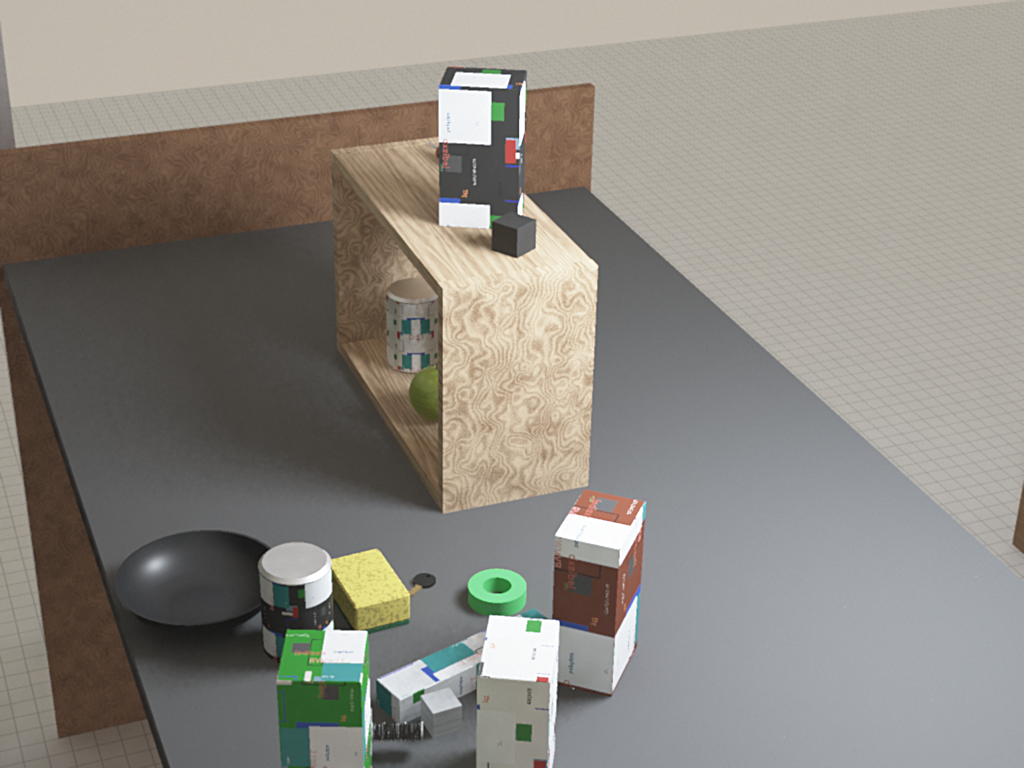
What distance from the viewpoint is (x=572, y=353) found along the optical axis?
80.48 inches

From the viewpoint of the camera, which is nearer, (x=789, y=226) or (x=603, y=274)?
(x=603, y=274)

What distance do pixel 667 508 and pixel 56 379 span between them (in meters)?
0.846

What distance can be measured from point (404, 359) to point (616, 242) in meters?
0.573

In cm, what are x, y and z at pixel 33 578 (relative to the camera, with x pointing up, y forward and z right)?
(-38.8, 352.8, -95.5)

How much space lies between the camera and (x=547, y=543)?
2.030m

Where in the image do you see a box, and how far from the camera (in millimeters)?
(598, 590), 1730 millimeters

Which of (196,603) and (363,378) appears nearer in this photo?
(196,603)

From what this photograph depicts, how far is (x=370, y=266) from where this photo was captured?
2.384m

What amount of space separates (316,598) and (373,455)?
0.431 meters

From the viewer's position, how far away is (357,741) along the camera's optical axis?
151.7cm

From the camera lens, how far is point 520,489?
6.911ft

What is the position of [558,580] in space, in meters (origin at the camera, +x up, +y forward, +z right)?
(-0.194, 1.742, 0.046)

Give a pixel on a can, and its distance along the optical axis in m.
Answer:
(294,593), 1.771 m

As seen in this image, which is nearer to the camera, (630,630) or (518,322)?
(630,630)

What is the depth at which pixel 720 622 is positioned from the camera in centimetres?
190.1

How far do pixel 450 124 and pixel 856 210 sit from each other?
11.238 ft

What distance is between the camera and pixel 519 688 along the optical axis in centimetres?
156.4

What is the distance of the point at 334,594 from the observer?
1912mm
